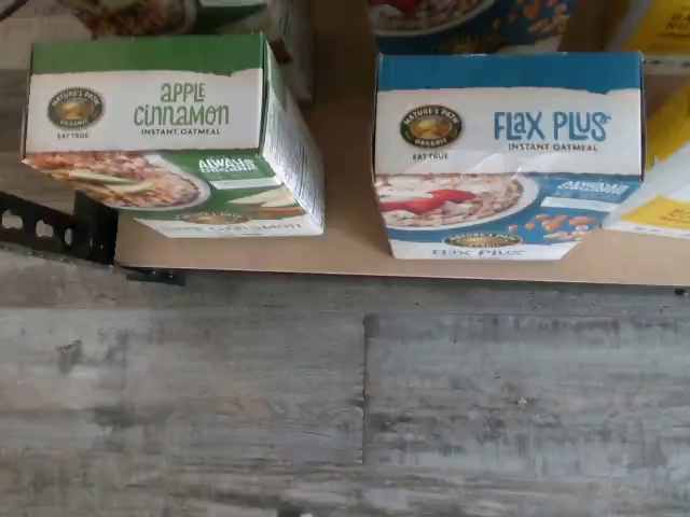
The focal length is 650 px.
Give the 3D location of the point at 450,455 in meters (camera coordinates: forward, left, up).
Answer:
(0.563, -0.083, -0.160)

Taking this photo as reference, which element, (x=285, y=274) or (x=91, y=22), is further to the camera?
(x=285, y=274)

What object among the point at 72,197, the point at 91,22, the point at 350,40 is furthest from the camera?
the point at 72,197

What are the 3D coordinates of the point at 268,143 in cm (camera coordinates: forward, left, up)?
(33.0, 4.3, 6.4)

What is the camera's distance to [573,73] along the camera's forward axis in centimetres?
30.5

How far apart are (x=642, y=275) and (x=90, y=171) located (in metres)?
0.385

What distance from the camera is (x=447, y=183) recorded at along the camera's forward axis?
0.312 metres

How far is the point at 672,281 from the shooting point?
0.485 meters

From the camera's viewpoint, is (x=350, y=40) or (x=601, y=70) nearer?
(x=601, y=70)

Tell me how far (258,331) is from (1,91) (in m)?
0.356

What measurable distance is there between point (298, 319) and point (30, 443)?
0.279 metres

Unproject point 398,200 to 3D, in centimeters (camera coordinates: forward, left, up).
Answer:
(34.0, -2.3, 3.6)

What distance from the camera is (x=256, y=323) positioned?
0.598m

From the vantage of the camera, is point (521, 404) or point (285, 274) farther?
point (285, 274)

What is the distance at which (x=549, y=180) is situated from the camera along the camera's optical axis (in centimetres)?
30.4

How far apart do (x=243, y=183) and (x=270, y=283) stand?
0.250 meters

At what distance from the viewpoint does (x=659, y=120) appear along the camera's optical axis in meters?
0.384

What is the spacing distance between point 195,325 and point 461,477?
0.901ft

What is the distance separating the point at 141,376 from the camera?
60.6 centimetres

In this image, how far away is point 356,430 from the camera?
1.887ft

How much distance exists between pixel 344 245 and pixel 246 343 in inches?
5.95

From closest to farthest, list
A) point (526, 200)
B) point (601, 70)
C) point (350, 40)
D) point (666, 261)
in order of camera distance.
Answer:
point (601, 70)
point (526, 200)
point (666, 261)
point (350, 40)

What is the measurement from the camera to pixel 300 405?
58.4 cm
